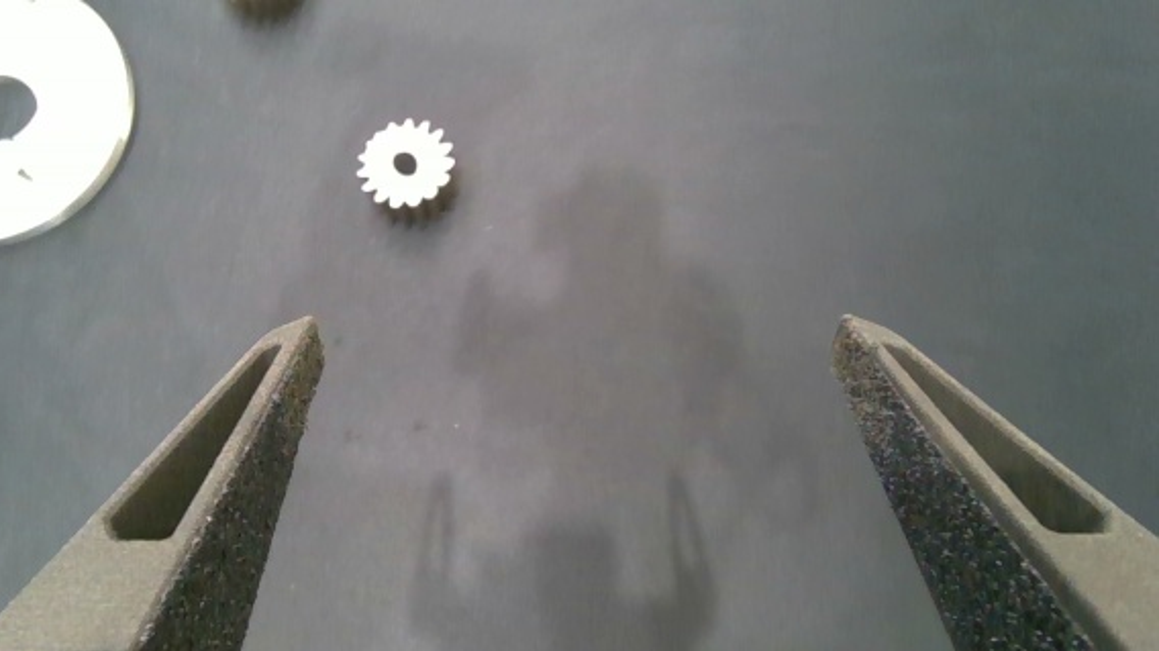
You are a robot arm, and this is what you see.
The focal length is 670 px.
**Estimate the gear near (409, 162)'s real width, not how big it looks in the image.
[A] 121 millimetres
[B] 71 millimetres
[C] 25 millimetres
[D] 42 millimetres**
[D]

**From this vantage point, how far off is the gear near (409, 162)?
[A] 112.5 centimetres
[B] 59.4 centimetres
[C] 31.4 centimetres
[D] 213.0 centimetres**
[C]

